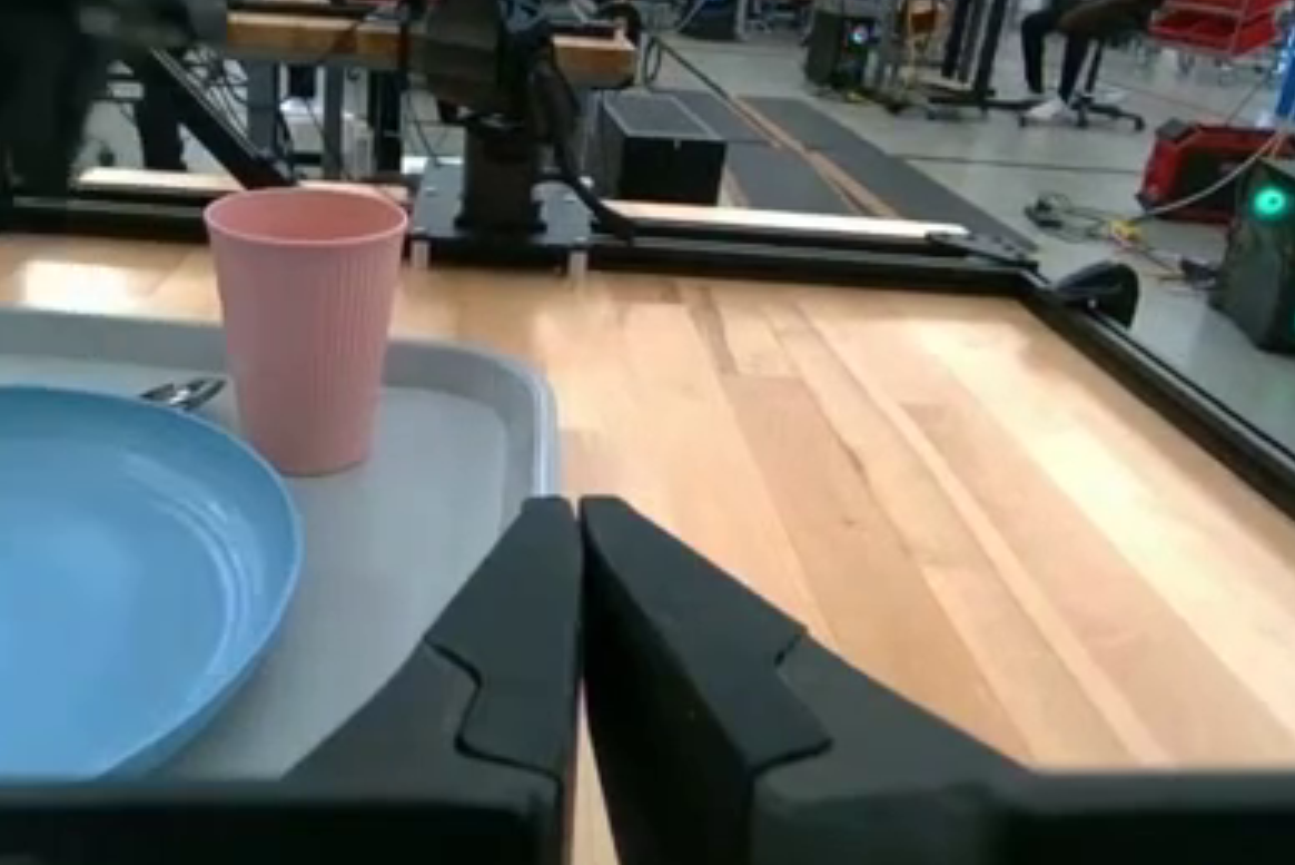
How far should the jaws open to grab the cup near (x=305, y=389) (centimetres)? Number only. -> 6.5
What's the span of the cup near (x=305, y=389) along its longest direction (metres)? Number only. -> 0.123
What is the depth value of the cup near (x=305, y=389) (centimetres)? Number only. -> 43.9
